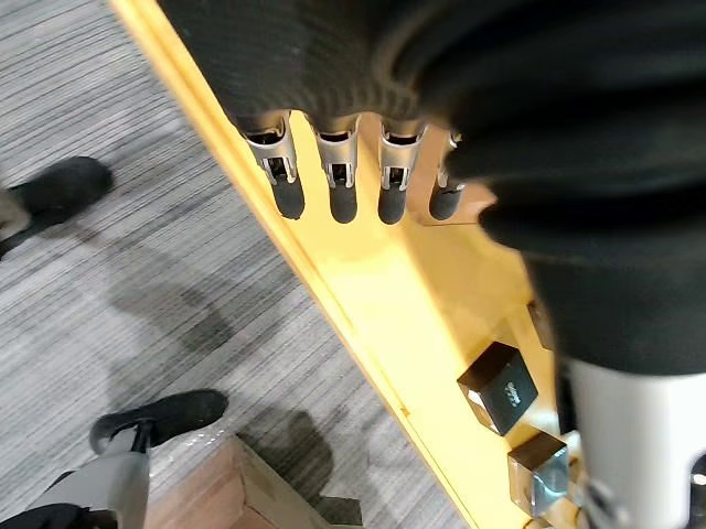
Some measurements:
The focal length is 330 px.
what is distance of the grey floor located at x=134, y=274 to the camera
About 21.6 inches.
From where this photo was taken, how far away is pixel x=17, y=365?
About 19.3 inches.
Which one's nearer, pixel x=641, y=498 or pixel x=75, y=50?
Pixel x=641, y=498.
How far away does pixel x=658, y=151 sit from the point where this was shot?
About 1.8 inches.
